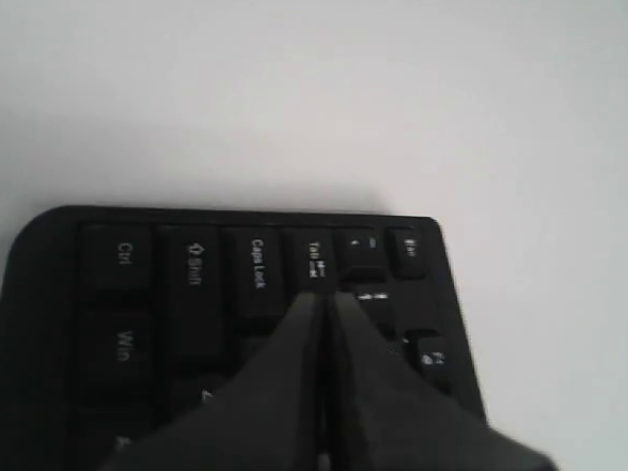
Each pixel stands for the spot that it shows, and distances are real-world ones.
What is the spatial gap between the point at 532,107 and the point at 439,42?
0.063m

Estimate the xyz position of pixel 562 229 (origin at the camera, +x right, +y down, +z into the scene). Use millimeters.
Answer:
(121, -3, 257)

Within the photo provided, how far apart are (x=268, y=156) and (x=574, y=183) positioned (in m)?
0.172

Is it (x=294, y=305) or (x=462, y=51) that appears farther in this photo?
(x=462, y=51)

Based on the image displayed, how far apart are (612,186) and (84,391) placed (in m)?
0.278

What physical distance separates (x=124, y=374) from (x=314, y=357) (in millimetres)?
65

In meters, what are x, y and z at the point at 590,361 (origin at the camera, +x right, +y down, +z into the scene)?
(0.120, 0.055, 0.234)

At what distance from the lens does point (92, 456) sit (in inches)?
4.88

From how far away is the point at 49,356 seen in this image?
129 mm

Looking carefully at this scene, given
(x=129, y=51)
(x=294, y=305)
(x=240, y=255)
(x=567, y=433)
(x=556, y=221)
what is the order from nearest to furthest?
(x=294, y=305), (x=240, y=255), (x=129, y=51), (x=567, y=433), (x=556, y=221)

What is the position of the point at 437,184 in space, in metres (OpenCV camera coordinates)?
(0.054, -0.023, 0.230)

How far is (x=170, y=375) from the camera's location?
5.40 inches

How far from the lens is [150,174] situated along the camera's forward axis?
17.2cm

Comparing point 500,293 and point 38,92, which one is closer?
point 38,92

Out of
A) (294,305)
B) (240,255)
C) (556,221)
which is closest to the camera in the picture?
(294,305)

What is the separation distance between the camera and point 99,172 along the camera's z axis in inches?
6.48

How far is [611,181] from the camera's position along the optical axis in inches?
11.43

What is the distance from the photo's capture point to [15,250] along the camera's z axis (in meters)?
0.137

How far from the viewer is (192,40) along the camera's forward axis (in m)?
0.197

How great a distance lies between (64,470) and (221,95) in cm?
12.9

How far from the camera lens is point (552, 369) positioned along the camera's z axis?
222 mm

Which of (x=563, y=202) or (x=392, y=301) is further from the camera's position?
(x=563, y=202)

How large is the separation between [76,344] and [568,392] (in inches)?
7.49
